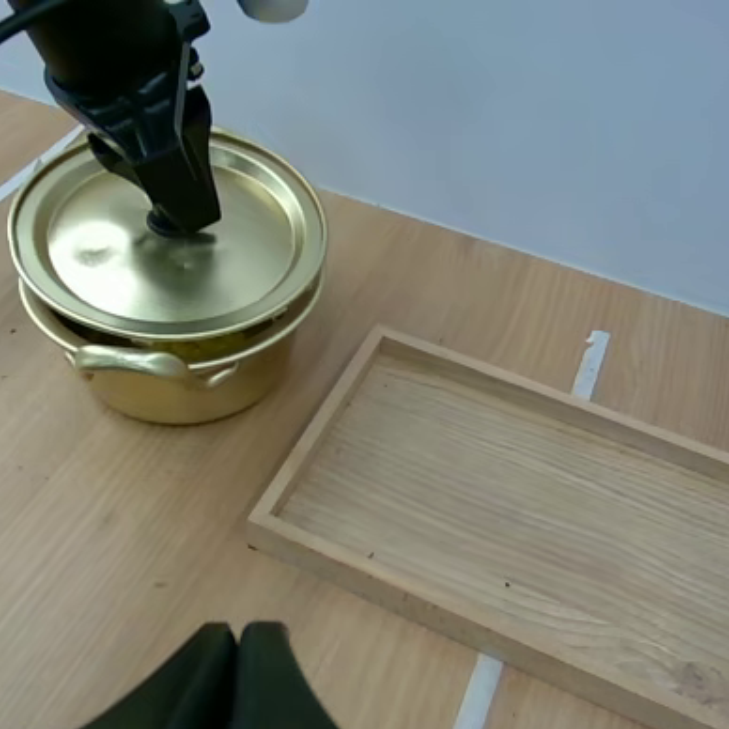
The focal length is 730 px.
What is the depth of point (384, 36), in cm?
46.8
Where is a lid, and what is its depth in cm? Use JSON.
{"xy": [87, 254], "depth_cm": 37.2}
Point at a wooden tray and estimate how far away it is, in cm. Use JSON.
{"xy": [622, 558], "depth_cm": 37.1}
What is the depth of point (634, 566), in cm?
36.9
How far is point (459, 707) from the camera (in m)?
0.330
